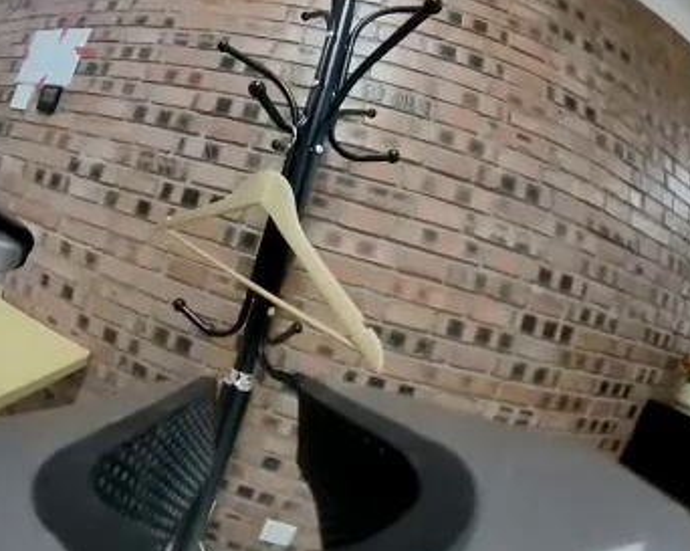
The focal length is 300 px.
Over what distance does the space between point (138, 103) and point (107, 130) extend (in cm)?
11.4

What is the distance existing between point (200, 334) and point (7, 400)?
18.03 inches

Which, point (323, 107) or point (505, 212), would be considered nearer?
point (323, 107)

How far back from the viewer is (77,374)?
65.3 centimetres

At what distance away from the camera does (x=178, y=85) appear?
0.60 metres

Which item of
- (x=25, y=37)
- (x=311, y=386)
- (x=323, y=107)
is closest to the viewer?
(x=311, y=386)

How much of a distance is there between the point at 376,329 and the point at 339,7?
2.112ft

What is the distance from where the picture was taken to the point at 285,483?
751 mm

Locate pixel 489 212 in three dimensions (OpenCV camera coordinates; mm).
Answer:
(347, -139, 727)

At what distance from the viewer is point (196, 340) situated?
68.2 centimetres

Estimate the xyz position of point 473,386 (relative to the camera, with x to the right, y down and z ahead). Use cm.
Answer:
(32.4, 27.5, 77.2)

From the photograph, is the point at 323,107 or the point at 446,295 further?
the point at 446,295

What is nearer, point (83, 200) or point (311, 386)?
point (311, 386)

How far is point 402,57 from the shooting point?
2.179ft

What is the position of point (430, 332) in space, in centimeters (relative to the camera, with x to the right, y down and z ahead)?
(20.1, 13.2, 74.1)

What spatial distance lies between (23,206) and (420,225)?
3.691 ft

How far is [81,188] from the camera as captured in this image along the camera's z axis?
0.60 metres

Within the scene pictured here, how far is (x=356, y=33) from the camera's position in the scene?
427 millimetres

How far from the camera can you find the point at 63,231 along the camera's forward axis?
60.3 cm

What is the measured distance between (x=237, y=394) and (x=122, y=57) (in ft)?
3.01

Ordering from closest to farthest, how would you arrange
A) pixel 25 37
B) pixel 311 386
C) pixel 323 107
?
1. pixel 311 386
2. pixel 323 107
3. pixel 25 37

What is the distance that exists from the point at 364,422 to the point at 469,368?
0.76 metres

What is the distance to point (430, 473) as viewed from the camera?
0.212 feet
